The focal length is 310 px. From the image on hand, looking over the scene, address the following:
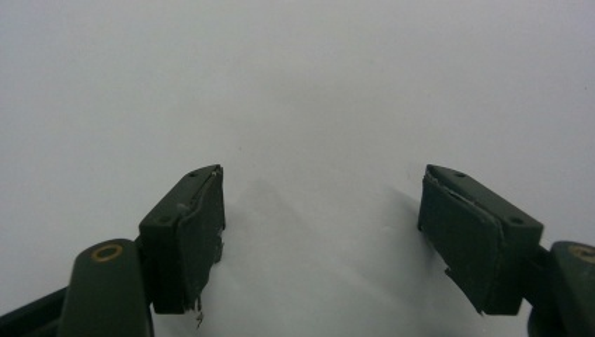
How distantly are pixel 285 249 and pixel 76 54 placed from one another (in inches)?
5.62

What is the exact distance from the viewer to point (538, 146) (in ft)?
0.414

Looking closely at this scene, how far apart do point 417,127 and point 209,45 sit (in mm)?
108

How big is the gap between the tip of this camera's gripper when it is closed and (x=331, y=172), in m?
0.010

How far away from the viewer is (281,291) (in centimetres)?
9.9

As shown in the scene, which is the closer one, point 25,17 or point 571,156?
point 571,156

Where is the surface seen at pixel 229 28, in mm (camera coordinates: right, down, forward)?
(-36, -74, 161)

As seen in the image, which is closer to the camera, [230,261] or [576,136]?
[230,261]

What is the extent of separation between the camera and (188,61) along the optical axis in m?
0.148

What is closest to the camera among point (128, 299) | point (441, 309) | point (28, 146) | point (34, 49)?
point (128, 299)

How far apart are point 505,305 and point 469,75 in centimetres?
11.5

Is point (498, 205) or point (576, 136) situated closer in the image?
point (498, 205)

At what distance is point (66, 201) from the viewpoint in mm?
113

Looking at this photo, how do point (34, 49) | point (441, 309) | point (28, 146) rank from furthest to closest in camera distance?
point (34, 49), point (28, 146), point (441, 309)

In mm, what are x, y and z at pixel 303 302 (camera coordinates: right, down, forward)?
(2, 43, 98)

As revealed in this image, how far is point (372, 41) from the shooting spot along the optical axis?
0.512ft

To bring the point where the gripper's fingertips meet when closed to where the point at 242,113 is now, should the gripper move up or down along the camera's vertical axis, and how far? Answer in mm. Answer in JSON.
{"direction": "up", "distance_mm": 30}

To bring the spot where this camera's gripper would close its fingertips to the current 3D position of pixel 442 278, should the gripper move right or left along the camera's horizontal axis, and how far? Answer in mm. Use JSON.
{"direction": "right", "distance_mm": 40}

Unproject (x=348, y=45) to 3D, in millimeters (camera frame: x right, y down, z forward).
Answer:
(26, -62, 155)

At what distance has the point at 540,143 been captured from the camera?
12.7 centimetres

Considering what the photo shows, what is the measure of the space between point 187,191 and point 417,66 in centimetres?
12.5

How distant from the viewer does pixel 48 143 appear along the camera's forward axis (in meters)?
0.125

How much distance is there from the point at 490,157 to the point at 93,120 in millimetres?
167

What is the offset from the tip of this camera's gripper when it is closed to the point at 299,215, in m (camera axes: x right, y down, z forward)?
(-0.008, 0.011, -0.002)

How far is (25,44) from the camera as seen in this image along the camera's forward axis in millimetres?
154

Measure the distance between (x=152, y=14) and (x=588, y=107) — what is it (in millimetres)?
221

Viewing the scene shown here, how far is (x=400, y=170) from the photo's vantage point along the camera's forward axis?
120 mm
